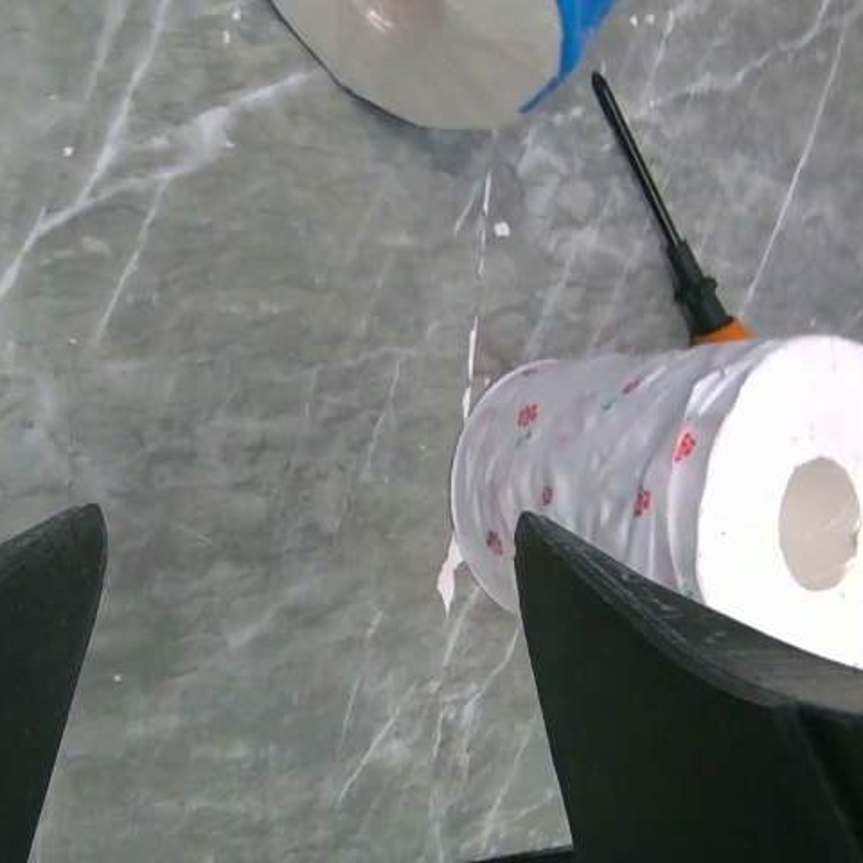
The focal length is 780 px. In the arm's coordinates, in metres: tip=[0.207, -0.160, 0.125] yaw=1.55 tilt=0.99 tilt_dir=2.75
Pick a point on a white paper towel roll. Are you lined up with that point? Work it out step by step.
White paper towel roll: pixel (720, 457)
Where the gripper would land if lowered straight down: (150, 489)
Gap right in the image ≈ 0.117 m
Gap up in the image ≈ 0.013 m
Image right, in the arm's axes = (cos(yaw), sin(yaw)) = (cos(1.55), sin(1.55)) = (0.021, 1.000)
Image up, in the arm's axes = (-sin(yaw), cos(yaw)) = (-1.000, 0.021)
Move = gap right × image right + gap up × image up = 0.117 × (0.021, 1.000) + 0.013 × (-1.000, 0.021) = (-0.011, 0.117) m
Target = tip + move = (0.207, -0.160) + (-0.011, 0.117) = (0.196, -0.043) m
Distance to move = √((-0.011)² + 0.117²) = 0.118 m
Lined up (within 0.02 m)? 0.118 ≥ 0.02, so no
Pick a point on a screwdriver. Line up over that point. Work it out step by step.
Screwdriver: pixel (703, 304)
Where the gripper would land if lowered straight down: (150, 489)
Gap right in the image ≈ 0.239 m
Gap up in the image ≈ 0.078 m
Image right, in the arm's axes = (cos(yaw), sin(yaw)) = (cos(1.55), sin(1.55)) = (0.021, 1.000)
Image up, in the arm's axes = (-sin(yaw), cos(yaw)) = (-1.000, 0.021)
Move = gap right × image right + gap up × image up = 0.239 × (0.021, 1.000) + 0.078 × (-1.000, 0.021) = (-0.073, 0.241) m
Target = tip + move = (0.207, -0.160) + (-0.073, 0.241) = (0.134, 0.081) m
Distance to move = √((-0.073)² + 0.241²) = 0.252 m
Already lined up (within 0.02 m)? 0.252 ≥ 0.02, so no
